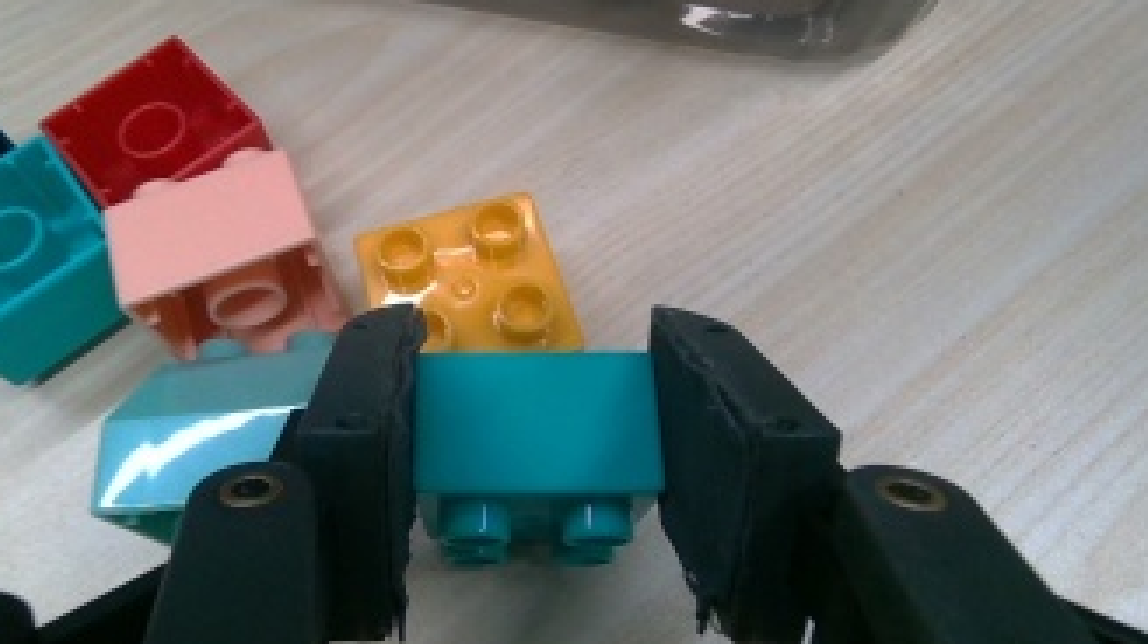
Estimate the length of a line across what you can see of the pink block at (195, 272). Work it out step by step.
True span ≈ 3.2 cm
Edges: (119, 298), (318, 231)
Apparent span = √((318 − 119)² + (298 − 231)²) = 210 px
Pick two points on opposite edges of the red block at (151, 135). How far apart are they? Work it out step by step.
True span ≈ 3.2 cm
Edges: (81, 181), (225, 88)
Apparent span = √((225 − 81)² + (181 − 88)²) = 171 px
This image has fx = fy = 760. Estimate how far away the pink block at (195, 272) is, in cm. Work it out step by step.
Depth = focal length × true span ÷ apparent span = 760 × 3.2 ÷ 210 = 11.6 cm
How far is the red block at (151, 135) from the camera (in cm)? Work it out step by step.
Depth = focal length × true span ÷ apparent span = 760 × 3.2 ÷ 171 = 14.2 cm
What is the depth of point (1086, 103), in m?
0.15
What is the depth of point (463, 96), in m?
0.17
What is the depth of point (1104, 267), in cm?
13.8
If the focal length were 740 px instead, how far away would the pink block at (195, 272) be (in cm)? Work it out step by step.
Depth = focal length × true span ÷ apparent span = 740 × 3.2 ÷ 210 = 11.3 cm
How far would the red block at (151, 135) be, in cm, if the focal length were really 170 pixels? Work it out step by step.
Depth = focal length × true span ÷ apparent span = 170 × 3.2 ÷ 171 = 3.2 cm
